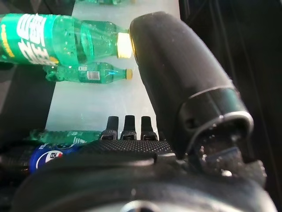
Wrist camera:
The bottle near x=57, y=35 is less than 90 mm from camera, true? nope
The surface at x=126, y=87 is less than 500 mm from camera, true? yep
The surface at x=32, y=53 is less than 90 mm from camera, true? nope
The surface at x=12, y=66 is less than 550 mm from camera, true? yep
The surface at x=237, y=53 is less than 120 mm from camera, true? nope
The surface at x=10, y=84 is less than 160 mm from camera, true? nope
